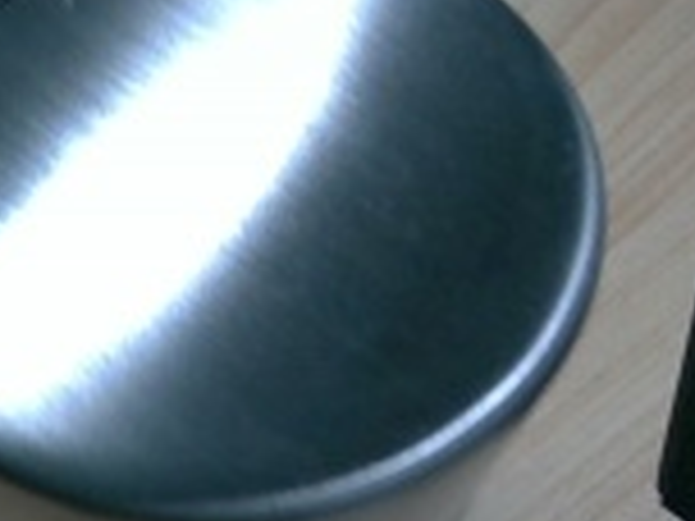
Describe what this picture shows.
A rounded, shiny metal object with a bright glare across it sits over a light wood-grain surface, with part of something black at the right edge.
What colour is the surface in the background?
It is a light brown or beige.
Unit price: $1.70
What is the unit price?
$1.70
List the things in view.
Rounded metal object, wood-grain surface, black object at the edge
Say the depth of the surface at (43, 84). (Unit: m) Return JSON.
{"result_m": 0.073}
